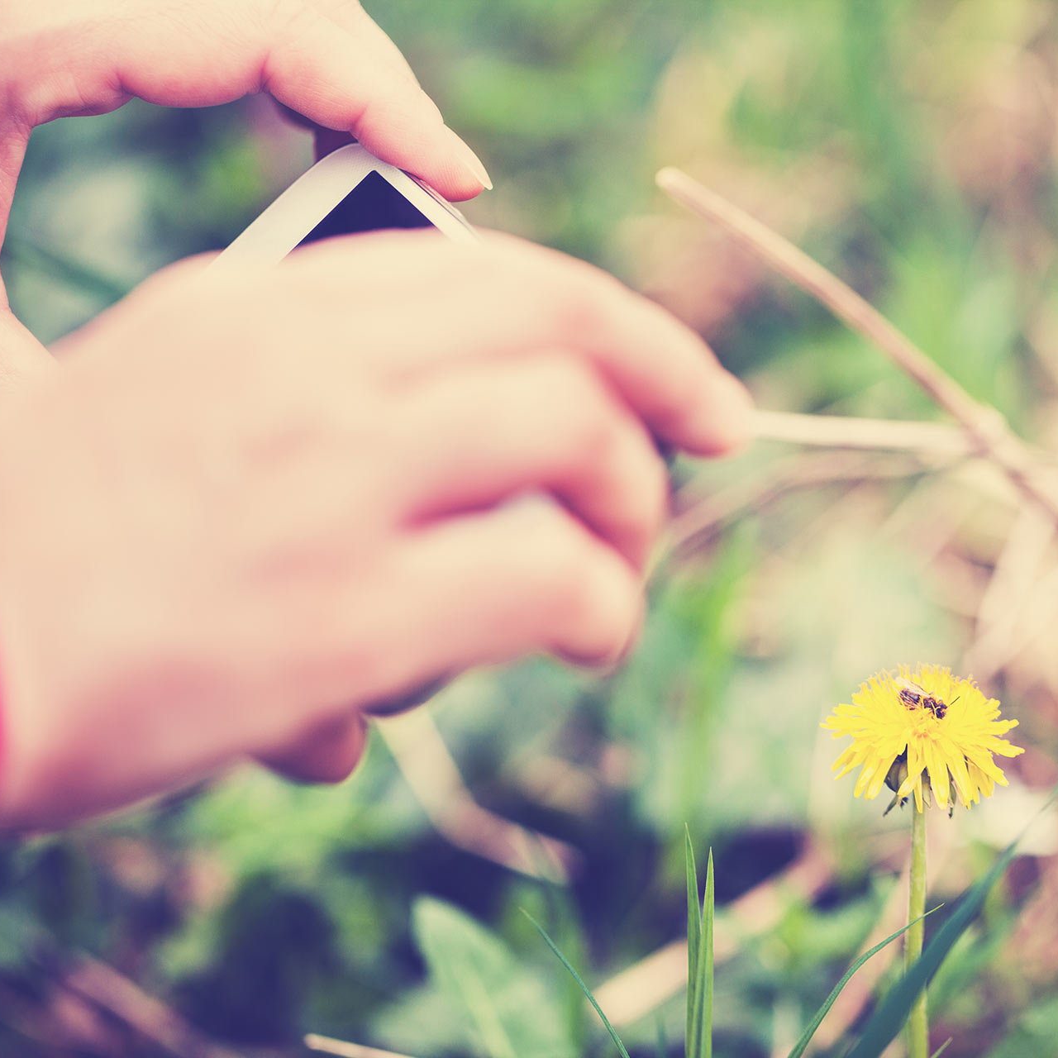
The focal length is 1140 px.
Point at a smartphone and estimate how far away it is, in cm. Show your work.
Pixel: (341, 210)
Edges: (212, 264), (434, 191)
Apparent span = sqrt((434 - 212)**2 + (264 - 191)**2) = 234 px
True span ~ 5.1 cm
Distance = focal length * true span / apparent span = 1140 * 5.1 / 234 = 24.8 cm
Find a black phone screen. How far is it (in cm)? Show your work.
Pixel: (369, 212)
Edges: (300, 240), (413, 205)
Apparent span = sqrt((413 - 300)**2 + (240 - 205)**2) = 118 px
True span ~ 2.6 cm
Distance = focal length * true span / apparent span = 1140 * 2.6 / 118 = 25.1 cm
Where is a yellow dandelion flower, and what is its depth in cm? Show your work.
Pixel: (922, 738)
Edges: (822, 724), (1024, 750)
Apparent span = sqrt((1024 - 822)**2 + (750 - 724)**2) = 204 px
True span ~ 3.8 cm
Distance = focal length * true span / apparent span = 1140 * 3.8 / 204 = 21.2 cm
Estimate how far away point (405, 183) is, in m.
0.25
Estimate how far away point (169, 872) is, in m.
0.35
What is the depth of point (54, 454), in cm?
16.6
